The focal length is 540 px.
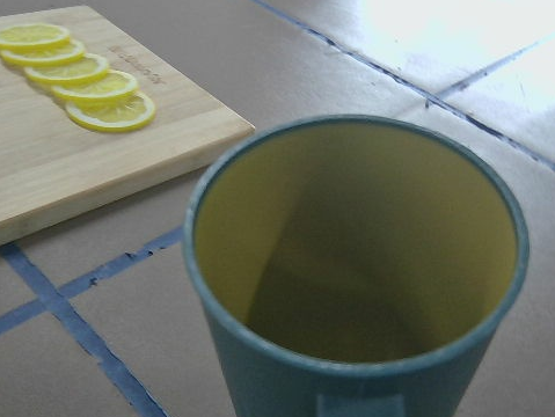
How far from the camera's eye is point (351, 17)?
0.655 meters

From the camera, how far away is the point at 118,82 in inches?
16.04

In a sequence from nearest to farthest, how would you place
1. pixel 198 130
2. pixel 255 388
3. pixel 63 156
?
pixel 255 388
pixel 63 156
pixel 198 130

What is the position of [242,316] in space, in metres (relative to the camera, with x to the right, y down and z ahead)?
(-0.010, 0.032, 0.161)

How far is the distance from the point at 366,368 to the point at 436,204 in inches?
2.35

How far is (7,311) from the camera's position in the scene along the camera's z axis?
0.272 metres

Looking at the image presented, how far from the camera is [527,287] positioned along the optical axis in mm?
341

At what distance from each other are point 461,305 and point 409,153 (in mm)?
41

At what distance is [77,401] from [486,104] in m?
0.461

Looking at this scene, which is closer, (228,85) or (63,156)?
(63,156)

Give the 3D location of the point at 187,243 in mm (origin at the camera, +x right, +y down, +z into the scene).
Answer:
(-18, 7, 111)

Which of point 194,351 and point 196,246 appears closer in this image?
point 196,246

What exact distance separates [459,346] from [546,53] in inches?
27.62

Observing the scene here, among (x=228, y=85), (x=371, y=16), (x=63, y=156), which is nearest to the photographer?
(x=63, y=156)

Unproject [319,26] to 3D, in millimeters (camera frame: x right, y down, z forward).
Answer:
(48, -209, 618)

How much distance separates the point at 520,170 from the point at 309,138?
37.0 centimetres

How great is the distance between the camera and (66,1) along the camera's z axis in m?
0.552

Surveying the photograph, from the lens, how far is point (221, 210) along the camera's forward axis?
0.434 ft

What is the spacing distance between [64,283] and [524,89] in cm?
51.1

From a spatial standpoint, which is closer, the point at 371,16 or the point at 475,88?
the point at 475,88

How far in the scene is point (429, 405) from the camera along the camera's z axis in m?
0.103

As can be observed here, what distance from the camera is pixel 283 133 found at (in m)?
0.135

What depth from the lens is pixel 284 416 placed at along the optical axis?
0.107 meters
